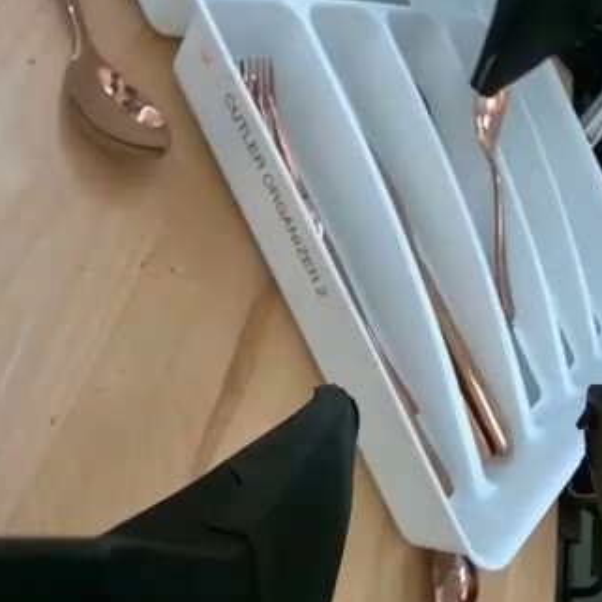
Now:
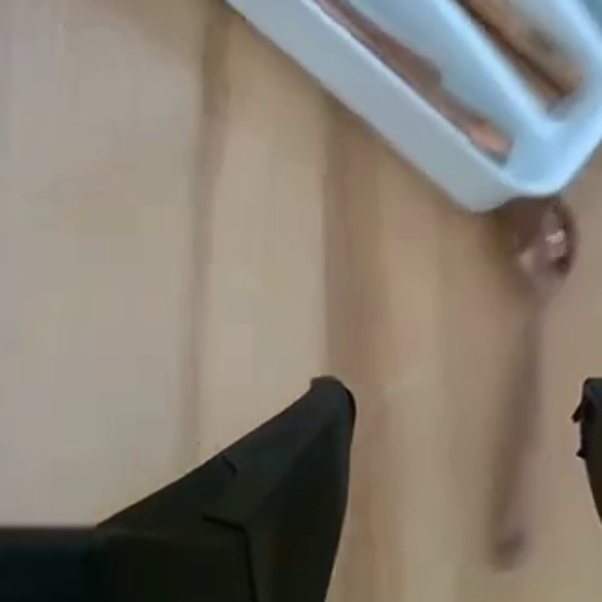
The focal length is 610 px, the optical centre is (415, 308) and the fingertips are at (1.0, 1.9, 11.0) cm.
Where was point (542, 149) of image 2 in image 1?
[478, 505]
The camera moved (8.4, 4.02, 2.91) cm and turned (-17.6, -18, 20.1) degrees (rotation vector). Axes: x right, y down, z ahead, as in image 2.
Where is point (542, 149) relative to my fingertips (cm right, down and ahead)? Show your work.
Same point in image 1: (478, 505)
Lens distortion: small
Corrected for the turn = (478, 505) rotated by (17.6, 18, -20.1) degrees = (712, 253)
Parallax in x = 712 - 542 = 170 px
Pixels from centre = 712 - 415 = 297 px
Depth = (focal length × move right - pixels from centre × move ahead) / parallax = (610 × 8.4 - 297 × 2.91) / 170 = (5124 - 864.27) / 170 = 4259.73 / 170 = 25.1 cm
Right of the camera = (x - centre x) × depth / focal length = (542 - 415) × 25.1 / 610 = 5.2 cm
Down from the camera = (y - centre y) × depth / focal length = (149 - 308) × 25.1 / 610 = -6.5 cm
From the fingertips = (right, down, depth) - fingertips = (5.2, -6.5, 25.1) - (1.0, 1.9, 11.0) = (4.2, -8.4, 14.1) cm
Between the fingers? no
